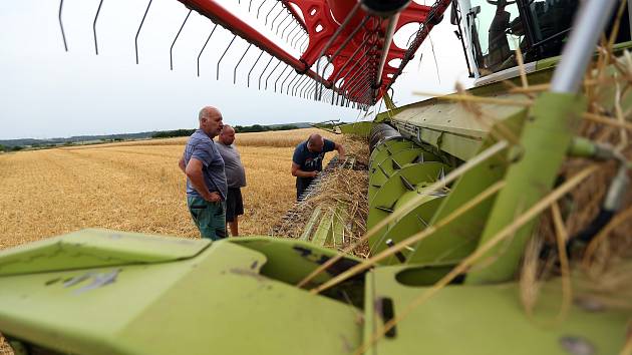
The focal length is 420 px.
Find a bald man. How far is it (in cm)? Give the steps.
Pixel: (206, 176)
Edges: (203, 108), (209, 238)
Apparent size = sqrt((209 - 203)**2 + (238 - 108)**2) = 130 px
Physical size ~ 138.0 cm
Depth = focal length * physical size / apparent size = 420 * 138.0 / 130 = 445.8 cm
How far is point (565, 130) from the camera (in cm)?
114.0
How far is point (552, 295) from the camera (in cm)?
120.7
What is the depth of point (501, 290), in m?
1.254
